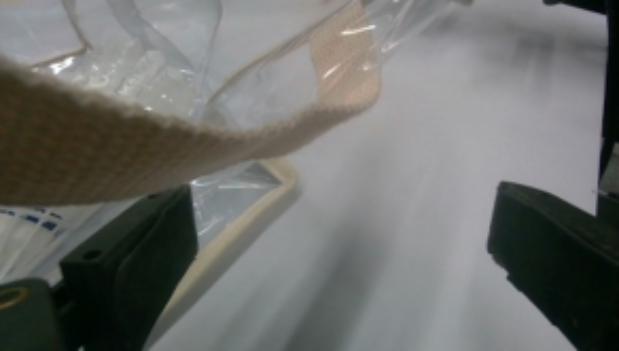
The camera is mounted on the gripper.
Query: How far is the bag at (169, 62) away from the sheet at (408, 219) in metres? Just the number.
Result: 0.227
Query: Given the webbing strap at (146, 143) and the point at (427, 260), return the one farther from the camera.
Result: point at (427, 260)
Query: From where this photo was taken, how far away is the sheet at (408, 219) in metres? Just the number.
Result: 0.178
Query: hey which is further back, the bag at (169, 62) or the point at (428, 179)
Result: bag at (169, 62)
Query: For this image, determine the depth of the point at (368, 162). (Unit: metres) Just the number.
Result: 0.205
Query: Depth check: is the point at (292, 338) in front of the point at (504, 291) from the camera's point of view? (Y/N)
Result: Y.
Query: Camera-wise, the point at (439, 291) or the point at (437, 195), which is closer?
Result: point at (439, 291)
